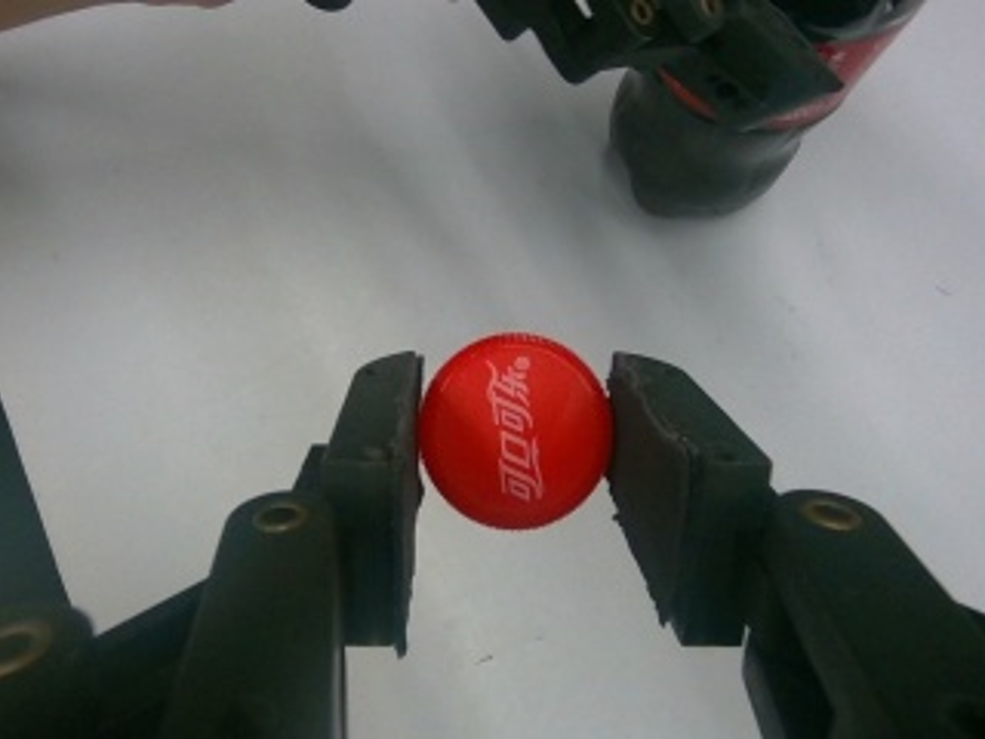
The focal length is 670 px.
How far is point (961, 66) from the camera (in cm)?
25.3
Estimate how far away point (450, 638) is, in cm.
22.1
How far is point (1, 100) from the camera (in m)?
0.282
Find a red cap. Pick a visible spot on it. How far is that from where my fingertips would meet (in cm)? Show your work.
Where the fingertips would meet: at (506, 420), depth: about 11.2 cm
Red cap: at (515, 429), depth: about 9.7 cm
Forward = object depth - fingertip depth = 9.7 - 11.2 = -1.5 cm
Right of the fingertips: about 0.0 cm
Down from the fingertips: about 0.0 cm
Distance = sqrt(forward^2 + right^2 + down^2) = sqrt((-1.5)^2 + 0.0^2 + 0.0^2) = 1.5 cm
